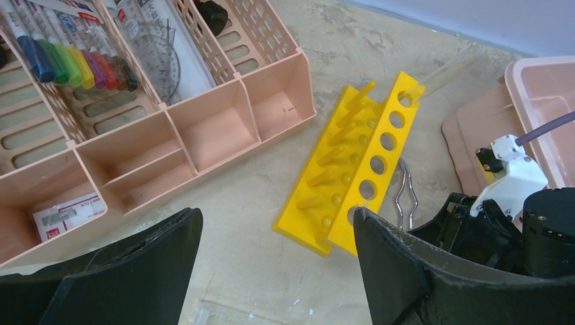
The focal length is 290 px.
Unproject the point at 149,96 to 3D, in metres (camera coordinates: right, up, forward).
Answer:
(-0.163, 0.079, 0.331)

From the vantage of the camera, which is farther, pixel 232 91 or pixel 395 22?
pixel 395 22

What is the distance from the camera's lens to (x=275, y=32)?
13.70 inches

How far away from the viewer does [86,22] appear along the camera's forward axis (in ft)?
1.03

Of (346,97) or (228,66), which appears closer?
(228,66)

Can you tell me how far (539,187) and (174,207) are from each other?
0.37 meters

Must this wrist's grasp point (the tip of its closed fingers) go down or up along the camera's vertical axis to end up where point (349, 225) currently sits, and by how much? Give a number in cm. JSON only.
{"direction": "down", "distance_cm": 3.4}

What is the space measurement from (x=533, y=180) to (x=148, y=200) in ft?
1.25

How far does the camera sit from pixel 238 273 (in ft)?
1.09

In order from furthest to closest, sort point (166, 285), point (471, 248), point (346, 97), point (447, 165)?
point (447, 165) → point (346, 97) → point (471, 248) → point (166, 285)

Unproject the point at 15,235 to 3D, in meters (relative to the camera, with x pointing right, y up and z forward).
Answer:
(-0.245, -0.062, 0.255)

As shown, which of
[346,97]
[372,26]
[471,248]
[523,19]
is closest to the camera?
[471,248]

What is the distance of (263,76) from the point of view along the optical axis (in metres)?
0.33

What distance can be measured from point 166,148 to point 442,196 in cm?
39.0

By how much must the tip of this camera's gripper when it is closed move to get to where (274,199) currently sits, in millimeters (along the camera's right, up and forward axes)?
(-14, -18, 218)

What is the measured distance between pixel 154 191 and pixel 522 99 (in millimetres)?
422

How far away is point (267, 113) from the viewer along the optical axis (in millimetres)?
391

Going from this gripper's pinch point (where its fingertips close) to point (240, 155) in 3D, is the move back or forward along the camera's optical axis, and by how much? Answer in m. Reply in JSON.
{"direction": "forward", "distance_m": 0.175}

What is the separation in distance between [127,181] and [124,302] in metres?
0.24

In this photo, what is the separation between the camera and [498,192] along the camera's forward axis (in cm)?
27.4

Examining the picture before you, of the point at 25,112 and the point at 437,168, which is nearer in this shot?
the point at 25,112

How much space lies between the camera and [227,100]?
32.6cm

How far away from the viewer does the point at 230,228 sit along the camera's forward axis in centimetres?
34.3

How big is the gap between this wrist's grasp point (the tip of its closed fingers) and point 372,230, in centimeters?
5.1

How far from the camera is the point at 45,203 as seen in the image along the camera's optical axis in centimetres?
29.5

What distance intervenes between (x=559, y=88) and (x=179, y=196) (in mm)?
592

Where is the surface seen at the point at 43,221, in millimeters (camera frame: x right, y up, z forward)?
(-243, -55, 281)
